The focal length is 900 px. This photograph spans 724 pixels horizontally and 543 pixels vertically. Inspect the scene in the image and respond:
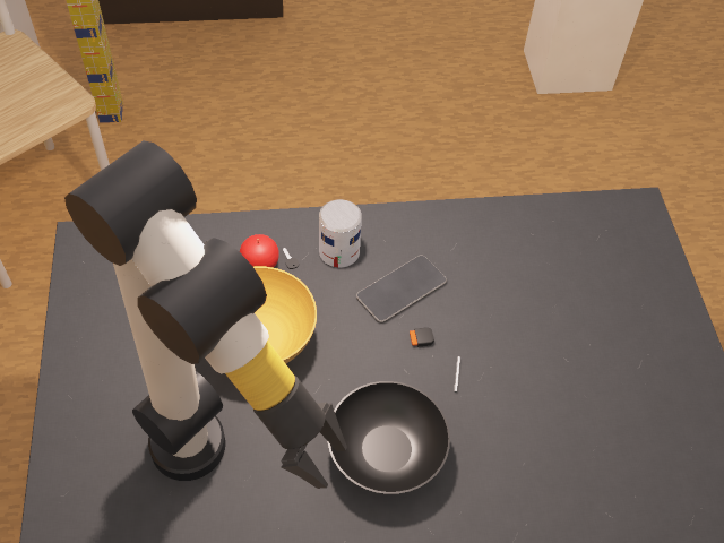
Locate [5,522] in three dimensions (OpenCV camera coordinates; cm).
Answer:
(-85.6, 60.1, 215.0)

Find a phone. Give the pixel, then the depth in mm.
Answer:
(401,289), 1587 mm

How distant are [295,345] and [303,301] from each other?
7.7 centimetres

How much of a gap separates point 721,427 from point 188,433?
85.3 cm

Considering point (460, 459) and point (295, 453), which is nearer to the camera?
point (295, 453)

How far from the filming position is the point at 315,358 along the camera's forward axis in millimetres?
1507

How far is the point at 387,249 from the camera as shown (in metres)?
1.648

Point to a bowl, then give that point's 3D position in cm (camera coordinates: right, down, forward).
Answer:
(390, 437), at (4.6, 26.3, 142.2)

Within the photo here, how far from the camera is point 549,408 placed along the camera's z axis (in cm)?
146.7

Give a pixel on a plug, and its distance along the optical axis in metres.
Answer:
(422, 337), 1.524 metres

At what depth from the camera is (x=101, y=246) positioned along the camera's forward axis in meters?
0.902

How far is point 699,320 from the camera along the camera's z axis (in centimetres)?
158.1

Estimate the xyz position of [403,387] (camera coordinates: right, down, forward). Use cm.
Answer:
(6.6, 18.5, 142.7)

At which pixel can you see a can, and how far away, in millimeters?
[339, 233], 1535 millimeters

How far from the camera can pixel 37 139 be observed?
227.4 centimetres

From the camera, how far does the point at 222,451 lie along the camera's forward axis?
1.382 meters

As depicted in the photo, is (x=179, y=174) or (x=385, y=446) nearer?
(x=179, y=174)

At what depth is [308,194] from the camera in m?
2.794

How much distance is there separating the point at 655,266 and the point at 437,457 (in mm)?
584

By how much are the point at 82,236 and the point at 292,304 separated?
0.424 meters

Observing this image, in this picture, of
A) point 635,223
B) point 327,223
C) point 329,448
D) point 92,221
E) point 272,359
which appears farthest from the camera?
point 635,223
